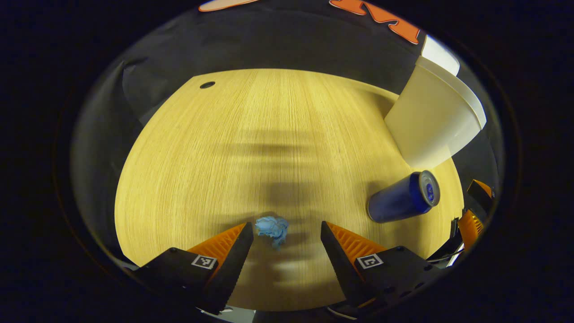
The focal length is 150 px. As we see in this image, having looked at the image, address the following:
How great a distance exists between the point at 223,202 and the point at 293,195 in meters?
0.105

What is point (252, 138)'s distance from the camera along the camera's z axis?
25.4 cm

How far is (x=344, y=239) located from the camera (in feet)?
0.343

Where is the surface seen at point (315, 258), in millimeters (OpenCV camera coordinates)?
(41, 151, 161)

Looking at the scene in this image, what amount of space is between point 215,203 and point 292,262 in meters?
0.149

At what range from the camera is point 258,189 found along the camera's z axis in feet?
0.681

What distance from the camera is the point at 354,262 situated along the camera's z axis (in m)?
0.068

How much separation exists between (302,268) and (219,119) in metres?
0.349

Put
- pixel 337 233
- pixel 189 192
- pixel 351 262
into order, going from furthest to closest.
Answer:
pixel 189 192
pixel 337 233
pixel 351 262

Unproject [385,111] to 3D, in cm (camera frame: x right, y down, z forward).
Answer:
(33.0, -20.2, 36.5)

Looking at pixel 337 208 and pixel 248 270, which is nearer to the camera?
pixel 248 270

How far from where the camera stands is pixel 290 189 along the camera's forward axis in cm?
21.2

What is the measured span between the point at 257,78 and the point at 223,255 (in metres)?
0.499

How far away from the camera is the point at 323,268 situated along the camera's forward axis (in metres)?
0.152

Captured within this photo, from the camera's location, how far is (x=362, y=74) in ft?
1.374

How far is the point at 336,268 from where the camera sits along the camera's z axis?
3.28 inches

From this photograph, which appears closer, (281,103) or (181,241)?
(181,241)

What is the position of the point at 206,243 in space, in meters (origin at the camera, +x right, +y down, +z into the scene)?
(-0.069, 0.076, 0.091)

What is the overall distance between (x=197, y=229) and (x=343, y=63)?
26.67 inches

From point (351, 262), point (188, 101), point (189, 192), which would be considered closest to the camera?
point (351, 262)

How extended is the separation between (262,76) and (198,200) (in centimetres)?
45.5

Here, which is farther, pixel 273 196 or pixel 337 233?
pixel 273 196

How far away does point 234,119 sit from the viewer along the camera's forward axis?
0.911ft
